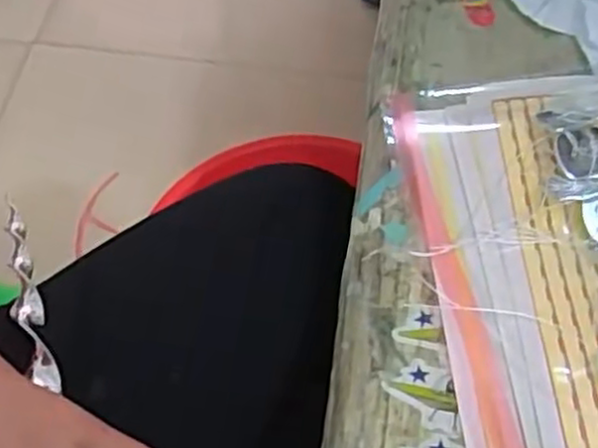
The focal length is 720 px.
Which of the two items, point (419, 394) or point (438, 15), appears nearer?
point (419, 394)

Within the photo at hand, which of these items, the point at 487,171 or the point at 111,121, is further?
the point at 111,121

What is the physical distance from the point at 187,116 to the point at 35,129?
278 millimetres

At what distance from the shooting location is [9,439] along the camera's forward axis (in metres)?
0.222

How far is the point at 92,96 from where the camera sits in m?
1.362

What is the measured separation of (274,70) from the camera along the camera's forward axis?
133.0 centimetres

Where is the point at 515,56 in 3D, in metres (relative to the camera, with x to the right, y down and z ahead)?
(0.125, -0.097, 0.410)

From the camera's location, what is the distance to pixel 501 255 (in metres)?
0.338

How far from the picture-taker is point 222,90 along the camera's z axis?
4.384 ft

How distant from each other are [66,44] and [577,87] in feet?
3.762

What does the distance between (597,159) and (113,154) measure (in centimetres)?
115.3

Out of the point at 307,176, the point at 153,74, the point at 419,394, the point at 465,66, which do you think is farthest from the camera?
the point at 153,74

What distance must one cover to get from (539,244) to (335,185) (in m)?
0.162

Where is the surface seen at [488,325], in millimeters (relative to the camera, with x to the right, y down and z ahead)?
(85, 45, 315)

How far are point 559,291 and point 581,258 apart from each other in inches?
0.84

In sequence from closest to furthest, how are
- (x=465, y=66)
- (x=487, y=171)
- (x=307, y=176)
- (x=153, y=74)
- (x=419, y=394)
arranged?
1. (x=419, y=394)
2. (x=487, y=171)
3. (x=465, y=66)
4. (x=307, y=176)
5. (x=153, y=74)

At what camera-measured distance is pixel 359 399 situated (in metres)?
0.316

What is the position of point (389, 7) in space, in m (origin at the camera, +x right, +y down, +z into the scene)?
(0.055, -0.132, 0.441)

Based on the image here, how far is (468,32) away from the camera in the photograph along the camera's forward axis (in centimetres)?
42.8

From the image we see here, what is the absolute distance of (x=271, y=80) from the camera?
132.4 centimetres

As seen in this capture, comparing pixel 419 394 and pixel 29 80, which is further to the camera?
pixel 29 80

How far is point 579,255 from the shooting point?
0.332 m

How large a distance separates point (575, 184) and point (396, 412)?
14.2cm
